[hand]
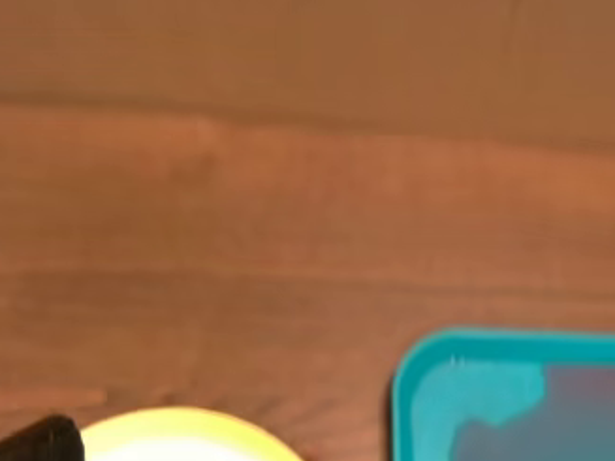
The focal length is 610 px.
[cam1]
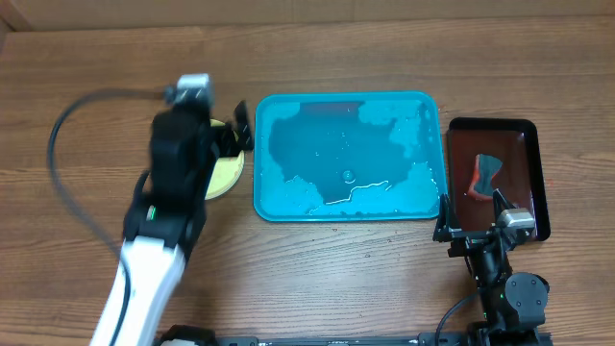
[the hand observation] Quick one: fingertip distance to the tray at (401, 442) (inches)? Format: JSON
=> {"estimate_in": 10.4}
